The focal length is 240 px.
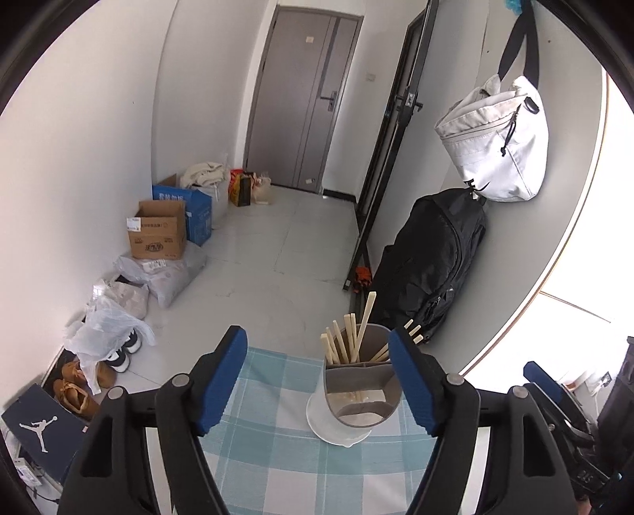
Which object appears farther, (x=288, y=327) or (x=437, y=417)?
(x=288, y=327)

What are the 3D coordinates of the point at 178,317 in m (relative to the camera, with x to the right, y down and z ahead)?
(-0.581, 0.200, 0.900)

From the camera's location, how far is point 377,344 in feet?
1.010

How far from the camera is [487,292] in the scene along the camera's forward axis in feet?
1.441

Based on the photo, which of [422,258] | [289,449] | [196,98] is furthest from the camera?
[196,98]

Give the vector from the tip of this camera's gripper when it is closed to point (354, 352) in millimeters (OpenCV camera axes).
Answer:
(47, 66, 155)

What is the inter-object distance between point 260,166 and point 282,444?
2512mm

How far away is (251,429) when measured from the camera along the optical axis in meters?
0.303

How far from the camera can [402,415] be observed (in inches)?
14.42

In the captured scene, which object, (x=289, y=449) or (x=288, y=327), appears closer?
(x=289, y=449)

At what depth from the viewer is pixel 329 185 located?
7.975ft

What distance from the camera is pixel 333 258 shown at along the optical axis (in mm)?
1526

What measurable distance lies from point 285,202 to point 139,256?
141.6 centimetres

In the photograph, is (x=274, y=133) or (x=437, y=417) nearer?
(x=437, y=417)

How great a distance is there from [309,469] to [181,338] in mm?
766

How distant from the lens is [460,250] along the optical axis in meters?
0.445

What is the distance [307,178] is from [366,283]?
5.164ft

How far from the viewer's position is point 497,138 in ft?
0.883

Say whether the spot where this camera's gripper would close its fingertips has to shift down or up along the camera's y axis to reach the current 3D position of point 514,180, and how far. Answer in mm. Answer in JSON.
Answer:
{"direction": "up", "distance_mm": 199}

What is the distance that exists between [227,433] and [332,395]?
17.0 centimetres

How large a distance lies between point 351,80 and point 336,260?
5.713ft

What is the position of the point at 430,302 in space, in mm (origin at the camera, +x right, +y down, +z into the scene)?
(262, 73, 518)

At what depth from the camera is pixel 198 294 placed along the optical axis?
103.4cm

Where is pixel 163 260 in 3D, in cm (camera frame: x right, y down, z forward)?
(-70.3, -4.8, 96.2)

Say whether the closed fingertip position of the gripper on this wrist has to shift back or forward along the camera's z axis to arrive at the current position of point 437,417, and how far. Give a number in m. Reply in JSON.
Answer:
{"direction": "back", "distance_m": 0.069}

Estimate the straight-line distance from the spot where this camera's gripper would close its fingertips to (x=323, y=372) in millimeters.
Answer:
159

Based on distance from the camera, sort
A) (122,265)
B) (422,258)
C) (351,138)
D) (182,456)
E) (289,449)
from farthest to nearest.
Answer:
(351,138) → (122,265) → (422,258) → (289,449) → (182,456)
